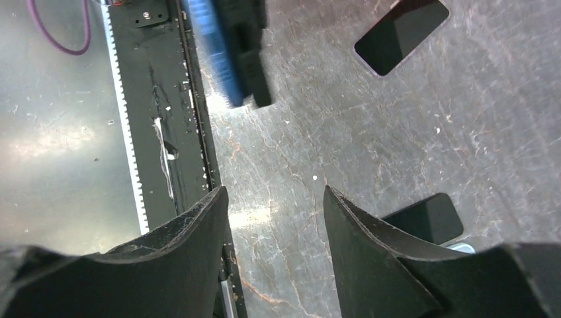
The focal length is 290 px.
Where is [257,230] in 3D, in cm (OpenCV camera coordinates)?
(-3.5, 11.5, 46.2)

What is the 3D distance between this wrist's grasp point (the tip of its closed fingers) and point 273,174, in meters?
0.31

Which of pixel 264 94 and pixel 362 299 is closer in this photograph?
pixel 362 299

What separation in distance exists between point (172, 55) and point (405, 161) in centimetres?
41.5

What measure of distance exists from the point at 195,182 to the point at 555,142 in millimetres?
559

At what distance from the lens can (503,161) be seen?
431mm

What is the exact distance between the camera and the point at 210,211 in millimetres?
110

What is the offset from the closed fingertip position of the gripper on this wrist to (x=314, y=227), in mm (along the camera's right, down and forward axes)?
(58, 90, 305)

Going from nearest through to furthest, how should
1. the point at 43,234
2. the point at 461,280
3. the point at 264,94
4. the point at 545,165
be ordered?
the point at 461,280
the point at 264,94
the point at 545,165
the point at 43,234

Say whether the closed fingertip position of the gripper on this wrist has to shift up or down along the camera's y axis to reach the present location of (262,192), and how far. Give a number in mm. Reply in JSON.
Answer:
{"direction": "down", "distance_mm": 35}

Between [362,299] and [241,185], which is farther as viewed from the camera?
[241,185]

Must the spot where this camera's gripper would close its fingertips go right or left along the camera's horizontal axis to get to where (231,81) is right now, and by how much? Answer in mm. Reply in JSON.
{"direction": "left", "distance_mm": 20}

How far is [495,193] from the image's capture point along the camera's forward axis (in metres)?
0.43

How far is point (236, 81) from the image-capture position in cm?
13.0

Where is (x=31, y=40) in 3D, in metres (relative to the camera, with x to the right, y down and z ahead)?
(-0.433, -0.207, 0.494)

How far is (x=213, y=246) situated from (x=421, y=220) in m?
0.41

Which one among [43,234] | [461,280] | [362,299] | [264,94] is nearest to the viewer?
[461,280]

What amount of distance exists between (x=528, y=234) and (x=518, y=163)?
0.11m

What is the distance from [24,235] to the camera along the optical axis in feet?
1.61

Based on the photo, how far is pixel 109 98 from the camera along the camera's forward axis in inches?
18.89

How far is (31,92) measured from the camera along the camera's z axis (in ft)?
1.61

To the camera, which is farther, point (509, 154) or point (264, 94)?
point (509, 154)

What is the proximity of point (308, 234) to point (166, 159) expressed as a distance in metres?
0.26

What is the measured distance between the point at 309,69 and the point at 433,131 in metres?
0.22

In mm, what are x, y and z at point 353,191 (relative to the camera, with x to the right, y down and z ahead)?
(117, 50, 449)

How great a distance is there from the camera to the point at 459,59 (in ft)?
1.43

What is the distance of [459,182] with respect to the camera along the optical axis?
1.432 ft
